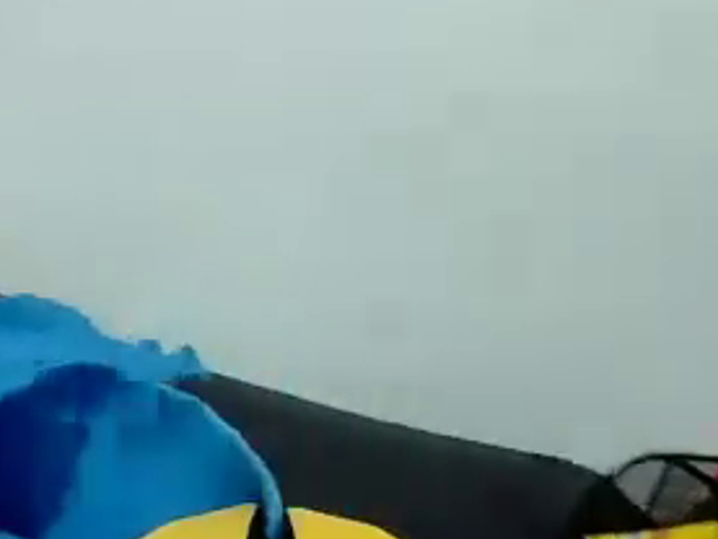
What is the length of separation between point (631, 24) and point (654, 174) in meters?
0.19

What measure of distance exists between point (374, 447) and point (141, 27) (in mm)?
577

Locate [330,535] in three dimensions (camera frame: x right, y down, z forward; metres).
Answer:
(-0.004, 0.052, 0.099)

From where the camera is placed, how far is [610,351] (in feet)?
1.92

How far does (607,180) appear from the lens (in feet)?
1.90

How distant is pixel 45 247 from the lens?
2.085ft

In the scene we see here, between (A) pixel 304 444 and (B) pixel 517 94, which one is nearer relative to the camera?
(A) pixel 304 444

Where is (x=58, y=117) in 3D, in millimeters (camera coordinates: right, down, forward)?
(-396, -204, 630)

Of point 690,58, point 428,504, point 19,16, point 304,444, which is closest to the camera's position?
point 428,504

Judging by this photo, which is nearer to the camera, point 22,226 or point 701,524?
point 701,524

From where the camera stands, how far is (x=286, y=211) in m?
0.61

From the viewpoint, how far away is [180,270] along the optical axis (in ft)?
2.03

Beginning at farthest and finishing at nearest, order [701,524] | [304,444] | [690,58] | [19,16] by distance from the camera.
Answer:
[19,16] > [690,58] > [304,444] > [701,524]

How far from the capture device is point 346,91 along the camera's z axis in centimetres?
59.8

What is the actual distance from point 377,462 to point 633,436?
0.34m

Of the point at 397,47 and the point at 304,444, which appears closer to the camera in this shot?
the point at 304,444

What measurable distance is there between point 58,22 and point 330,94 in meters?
0.41

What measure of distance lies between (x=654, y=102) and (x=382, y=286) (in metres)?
0.40

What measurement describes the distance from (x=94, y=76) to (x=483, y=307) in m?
0.56

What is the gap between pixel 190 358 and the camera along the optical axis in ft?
1.80

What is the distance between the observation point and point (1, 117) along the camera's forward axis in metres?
0.64

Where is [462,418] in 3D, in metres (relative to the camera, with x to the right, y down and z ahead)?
(0.120, 0.168, 0.599)

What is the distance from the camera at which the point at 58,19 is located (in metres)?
0.63
